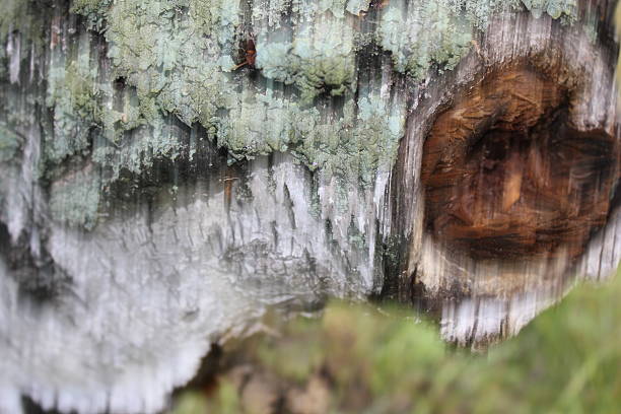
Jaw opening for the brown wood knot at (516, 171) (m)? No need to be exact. 0.05 m.
